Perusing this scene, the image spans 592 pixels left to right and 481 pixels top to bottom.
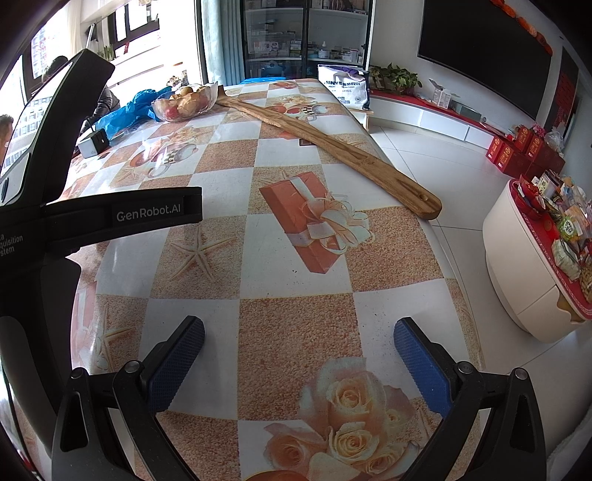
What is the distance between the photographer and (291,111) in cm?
29.5

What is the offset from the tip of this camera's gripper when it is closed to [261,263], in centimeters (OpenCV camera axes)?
(-2.3, -3.0, 0.7)

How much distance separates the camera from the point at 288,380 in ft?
0.32

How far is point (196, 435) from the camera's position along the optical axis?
75mm

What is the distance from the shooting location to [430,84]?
134.6cm

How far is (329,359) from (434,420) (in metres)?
0.07

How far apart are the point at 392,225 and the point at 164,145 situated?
0.961 ft

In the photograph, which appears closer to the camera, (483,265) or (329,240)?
(329,240)

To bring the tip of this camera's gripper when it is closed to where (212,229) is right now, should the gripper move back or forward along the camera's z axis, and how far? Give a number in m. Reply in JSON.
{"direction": "forward", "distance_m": 0.023}

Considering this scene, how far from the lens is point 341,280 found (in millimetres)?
129

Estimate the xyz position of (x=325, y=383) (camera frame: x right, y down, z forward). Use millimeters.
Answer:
(13, 62, 95)

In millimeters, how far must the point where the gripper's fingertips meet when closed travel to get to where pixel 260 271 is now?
35

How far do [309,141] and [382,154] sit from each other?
0.08m

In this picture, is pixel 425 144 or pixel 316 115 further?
pixel 425 144

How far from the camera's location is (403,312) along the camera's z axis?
0.11m

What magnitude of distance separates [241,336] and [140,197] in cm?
8.3

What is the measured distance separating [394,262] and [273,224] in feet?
0.28

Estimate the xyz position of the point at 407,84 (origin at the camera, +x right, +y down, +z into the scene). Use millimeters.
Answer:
(897, -1376, 1329)

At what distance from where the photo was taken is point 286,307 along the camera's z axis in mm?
120

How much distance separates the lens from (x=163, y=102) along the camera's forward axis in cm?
26.0

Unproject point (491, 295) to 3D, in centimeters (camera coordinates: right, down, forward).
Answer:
(80.7, 17.8, 68.9)

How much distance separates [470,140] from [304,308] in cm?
243.2

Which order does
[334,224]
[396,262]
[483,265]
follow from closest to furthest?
1. [396,262]
2. [334,224]
3. [483,265]

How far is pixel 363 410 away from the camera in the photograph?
0.08 metres

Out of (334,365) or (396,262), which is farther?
(396,262)

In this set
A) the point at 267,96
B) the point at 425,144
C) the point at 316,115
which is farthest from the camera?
the point at 425,144

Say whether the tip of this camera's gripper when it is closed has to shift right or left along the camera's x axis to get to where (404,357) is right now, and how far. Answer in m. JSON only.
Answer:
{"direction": "right", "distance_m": 0.049}
